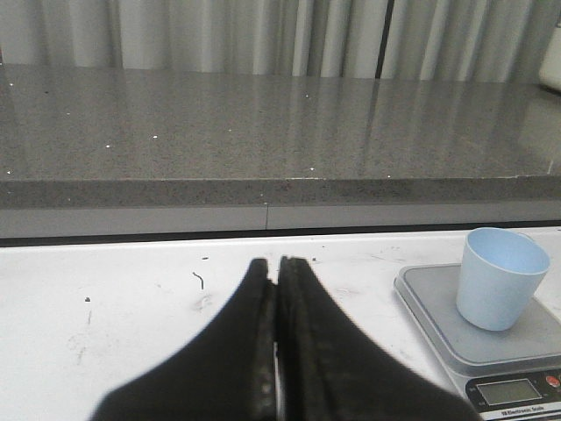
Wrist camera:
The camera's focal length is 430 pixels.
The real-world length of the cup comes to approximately 10.0 centimetres.
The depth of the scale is 40.4 centimetres.
